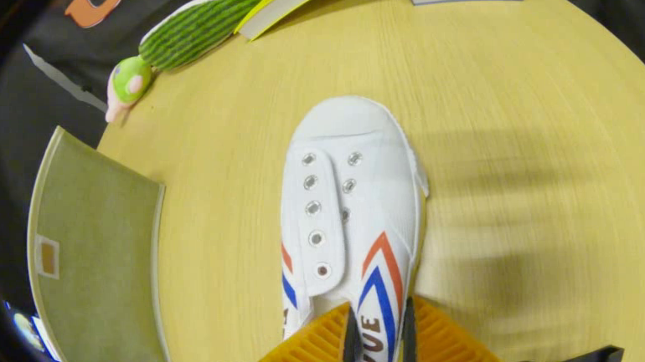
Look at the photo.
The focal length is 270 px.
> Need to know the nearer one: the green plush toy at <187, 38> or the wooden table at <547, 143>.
wooden table
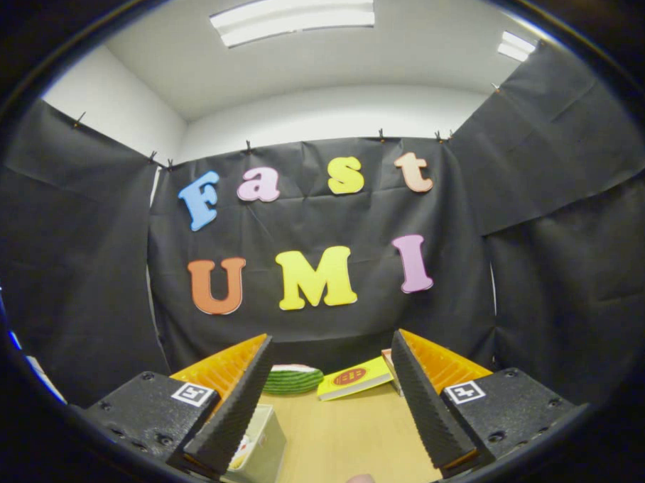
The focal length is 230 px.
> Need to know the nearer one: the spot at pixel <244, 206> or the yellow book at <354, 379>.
yellow book at <354, 379>
